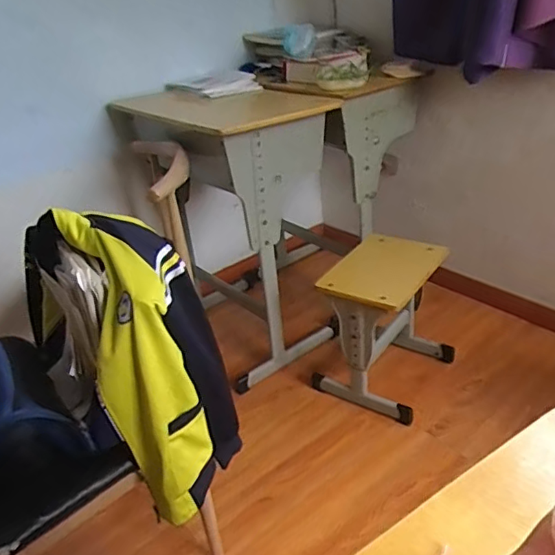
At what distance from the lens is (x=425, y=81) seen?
1584 millimetres

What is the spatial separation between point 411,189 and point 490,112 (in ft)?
1.146

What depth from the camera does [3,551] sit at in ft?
2.562

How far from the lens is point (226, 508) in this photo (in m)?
1.254

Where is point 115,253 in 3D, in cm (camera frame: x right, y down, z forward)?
(-24.1, -3.6, 81.0)

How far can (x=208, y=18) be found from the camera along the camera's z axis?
5.853 ft

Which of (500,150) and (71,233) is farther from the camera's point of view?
(500,150)

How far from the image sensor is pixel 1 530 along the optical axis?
0.807m

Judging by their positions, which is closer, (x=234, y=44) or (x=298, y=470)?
(x=298, y=470)

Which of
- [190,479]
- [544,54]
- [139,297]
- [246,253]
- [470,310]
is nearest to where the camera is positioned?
[139,297]

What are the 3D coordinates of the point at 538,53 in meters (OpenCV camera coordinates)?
(0.646, -0.554, 1.347)

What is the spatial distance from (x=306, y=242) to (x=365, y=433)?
0.931 meters

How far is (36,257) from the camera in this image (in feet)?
3.249

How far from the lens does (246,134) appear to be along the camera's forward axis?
1271 mm

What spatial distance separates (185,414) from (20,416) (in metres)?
0.247

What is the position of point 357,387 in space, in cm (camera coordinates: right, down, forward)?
(22.3, 30.6, 151.8)

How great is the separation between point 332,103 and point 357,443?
0.894 meters

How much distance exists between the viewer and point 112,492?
2.933ft

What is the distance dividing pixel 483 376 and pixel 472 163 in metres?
0.643

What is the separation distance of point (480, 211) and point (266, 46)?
0.878m

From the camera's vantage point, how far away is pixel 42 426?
0.817m

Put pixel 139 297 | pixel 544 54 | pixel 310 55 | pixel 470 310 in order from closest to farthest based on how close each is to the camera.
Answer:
pixel 139 297, pixel 544 54, pixel 310 55, pixel 470 310

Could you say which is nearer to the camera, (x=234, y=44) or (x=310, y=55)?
(x=310, y=55)
